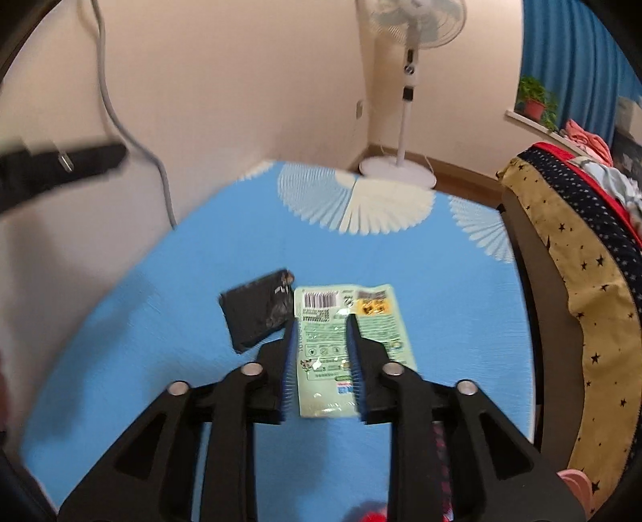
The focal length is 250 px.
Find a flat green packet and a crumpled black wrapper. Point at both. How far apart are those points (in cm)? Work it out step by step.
Flat green packet: pixel (321, 321), depth: about 20.9 cm
Crumpled black wrapper: pixel (257, 311), depth: about 21.8 cm
Gap in the image plane: about 5.9 cm
Depth gap = 21.8 - 20.9 = 0.9 cm
Straight-line distance = sqrt(gap in the image plane^2 + depth gap^2) = sqrt(5.9^2 + 0.9^2) = 6.0 cm
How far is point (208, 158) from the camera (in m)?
0.33
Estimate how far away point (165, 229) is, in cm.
29.1
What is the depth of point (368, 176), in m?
1.08
